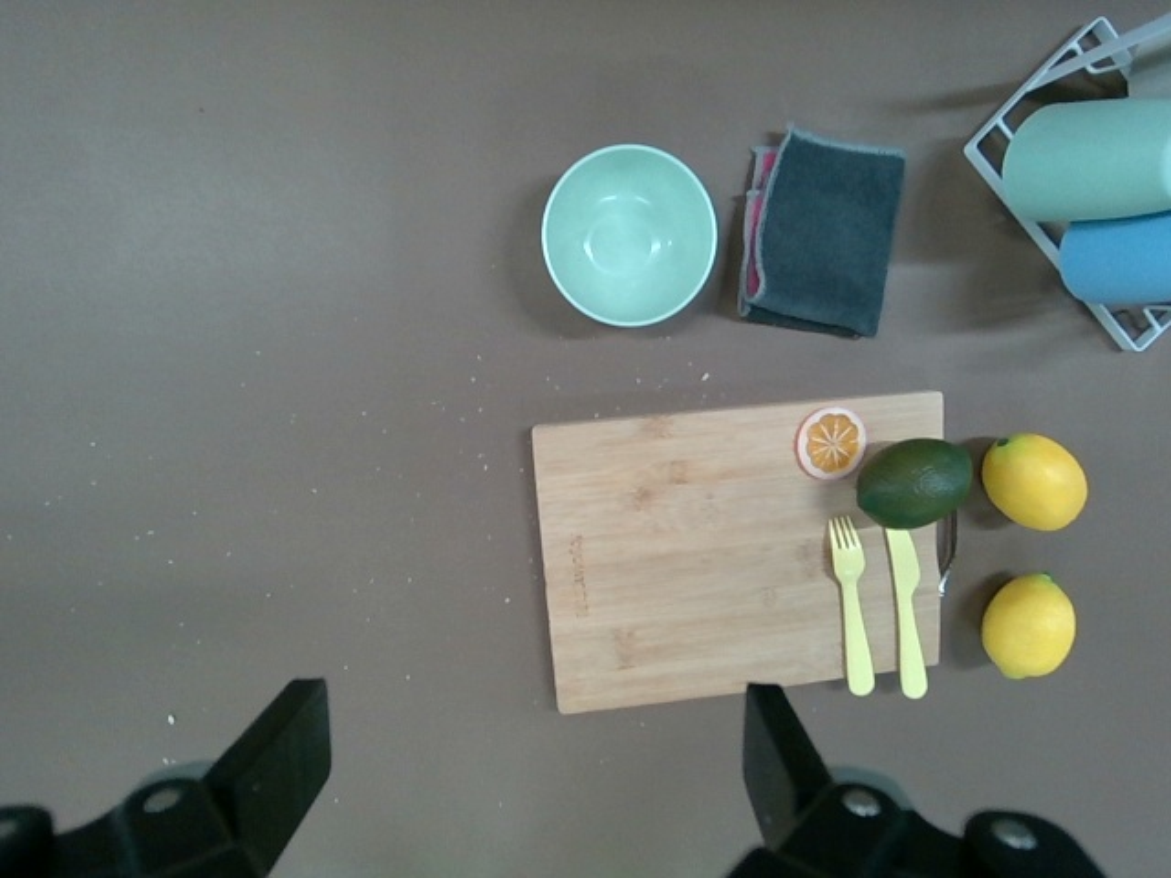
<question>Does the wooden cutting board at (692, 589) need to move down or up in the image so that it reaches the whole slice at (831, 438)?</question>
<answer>up</answer>
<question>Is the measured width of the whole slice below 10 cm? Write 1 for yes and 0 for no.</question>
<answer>1</answer>
